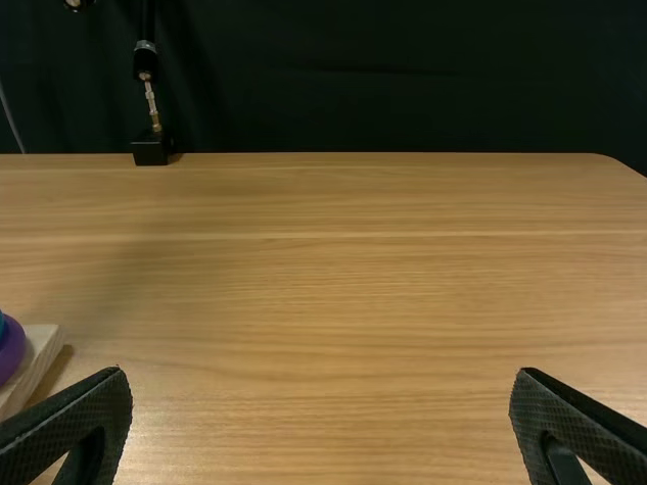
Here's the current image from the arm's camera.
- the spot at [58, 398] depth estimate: 74 millimetres.
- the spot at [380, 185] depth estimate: 516 millimetres.
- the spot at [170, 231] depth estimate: 422 millimetres.
